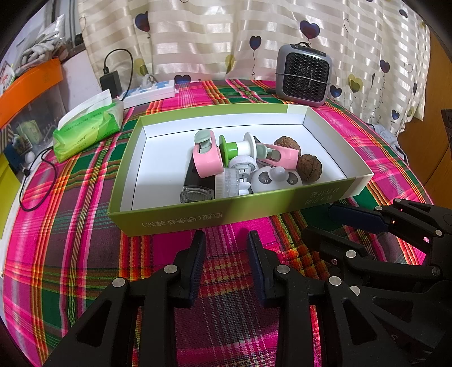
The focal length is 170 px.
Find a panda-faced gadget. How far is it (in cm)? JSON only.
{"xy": [275, 179], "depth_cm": 14.0}
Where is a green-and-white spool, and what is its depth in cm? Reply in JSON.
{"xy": [237, 148], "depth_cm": 15.9}
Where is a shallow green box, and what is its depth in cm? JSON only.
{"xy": [181, 223], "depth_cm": 12.0}
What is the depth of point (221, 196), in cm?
13.0
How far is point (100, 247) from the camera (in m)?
0.117
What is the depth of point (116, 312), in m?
0.046
